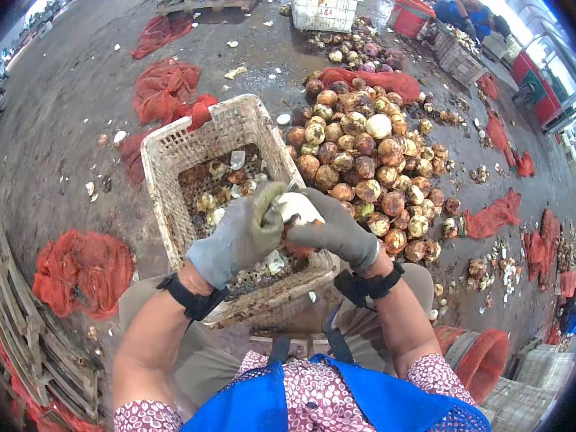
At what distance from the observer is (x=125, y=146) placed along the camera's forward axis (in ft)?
2.325

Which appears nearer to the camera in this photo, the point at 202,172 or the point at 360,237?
the point at 360,237

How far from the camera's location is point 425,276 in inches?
13.76

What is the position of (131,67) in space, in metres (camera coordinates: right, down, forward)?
(-0.927, -0.897, 0.841)

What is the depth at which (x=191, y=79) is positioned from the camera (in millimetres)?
826

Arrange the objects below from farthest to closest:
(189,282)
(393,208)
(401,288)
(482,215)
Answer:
(482,215) > (393,208) > (401,288) > (189,282)

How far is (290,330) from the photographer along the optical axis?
0.695m

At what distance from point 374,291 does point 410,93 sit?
103.9cm

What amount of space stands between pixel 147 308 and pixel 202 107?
50.1 cm

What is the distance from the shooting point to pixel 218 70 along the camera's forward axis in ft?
2.854

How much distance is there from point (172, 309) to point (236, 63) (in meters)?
1.112

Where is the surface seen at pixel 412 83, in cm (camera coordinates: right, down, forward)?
(65.0, -68.0, 85.5)

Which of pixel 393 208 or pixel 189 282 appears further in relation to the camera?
pixel 393 208

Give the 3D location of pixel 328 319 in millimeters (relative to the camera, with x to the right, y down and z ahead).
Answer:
(138, 349, 680)

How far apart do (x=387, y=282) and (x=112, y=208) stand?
0.968 m

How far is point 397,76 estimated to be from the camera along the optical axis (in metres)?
0.835

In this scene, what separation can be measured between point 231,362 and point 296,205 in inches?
12.13

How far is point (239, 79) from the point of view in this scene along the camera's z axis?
868mm

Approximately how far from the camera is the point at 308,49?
907mm

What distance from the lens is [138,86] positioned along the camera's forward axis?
0.798 m

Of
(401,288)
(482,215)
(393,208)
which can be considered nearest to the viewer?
(401,288)

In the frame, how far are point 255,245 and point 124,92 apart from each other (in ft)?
3.936
